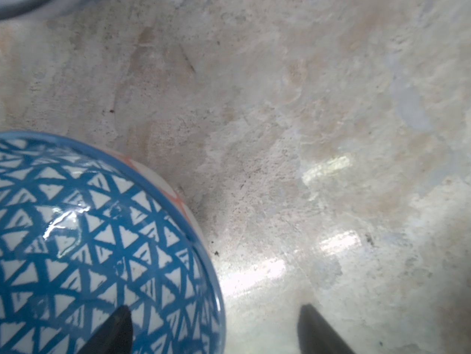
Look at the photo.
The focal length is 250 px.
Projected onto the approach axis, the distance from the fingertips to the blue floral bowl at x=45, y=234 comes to 4 cm.
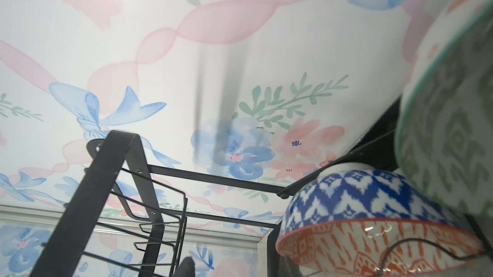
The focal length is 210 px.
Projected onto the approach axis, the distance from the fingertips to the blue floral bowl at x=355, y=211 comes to 2 cm.
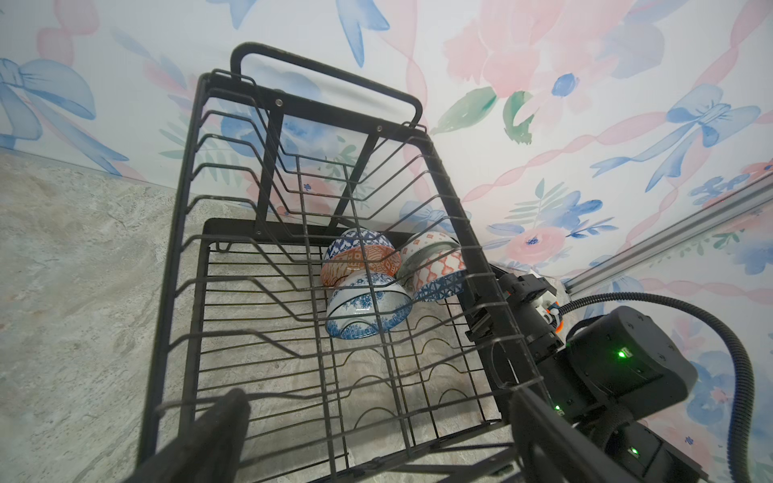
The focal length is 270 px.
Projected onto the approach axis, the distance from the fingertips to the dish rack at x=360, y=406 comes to 16 cm.
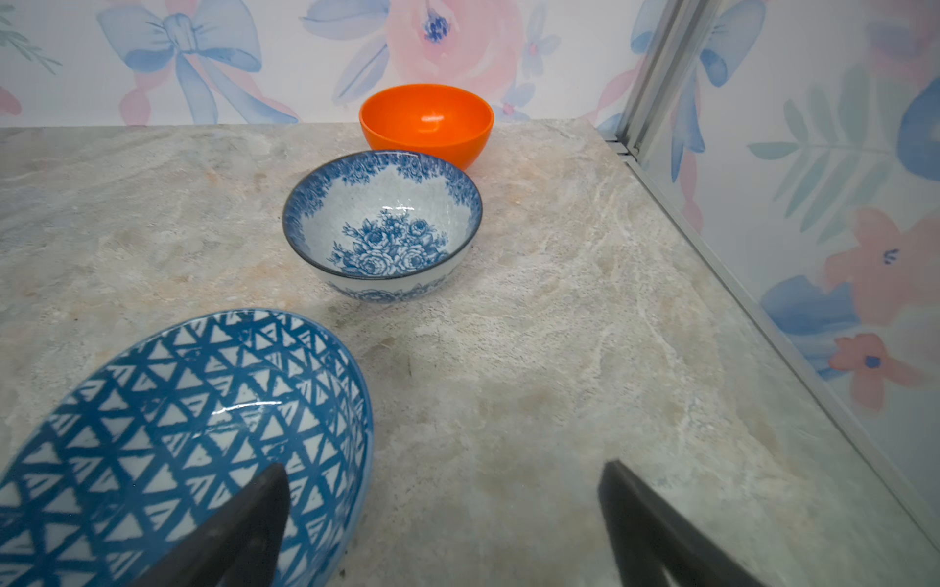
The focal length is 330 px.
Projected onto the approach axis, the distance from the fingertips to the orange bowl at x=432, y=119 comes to 29 cm.
